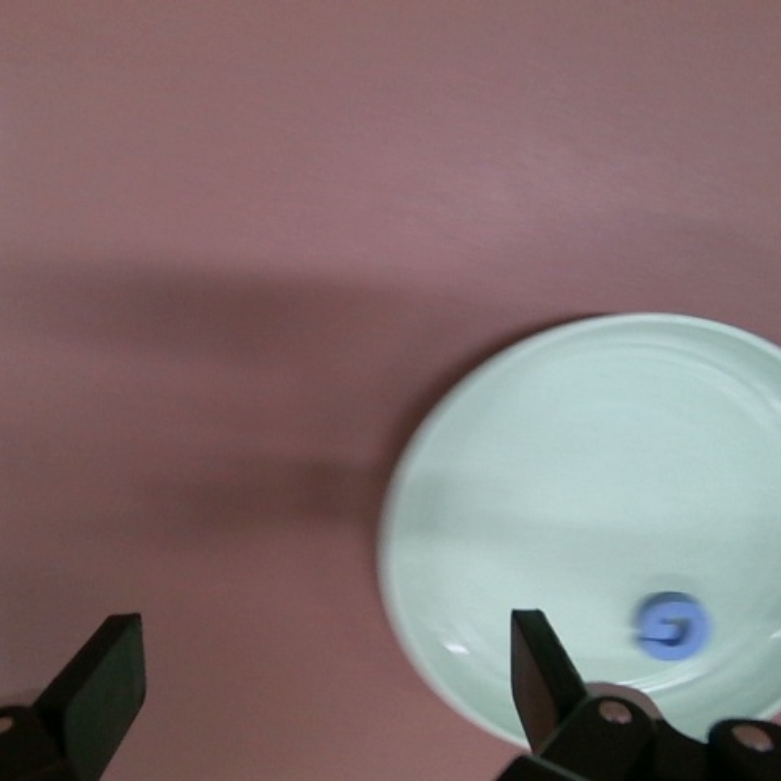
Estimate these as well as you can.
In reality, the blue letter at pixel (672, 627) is 3.4 cm wide.
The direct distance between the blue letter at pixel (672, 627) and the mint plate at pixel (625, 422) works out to 9.5 cm.
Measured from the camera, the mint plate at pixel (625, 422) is 26.4 cm away.
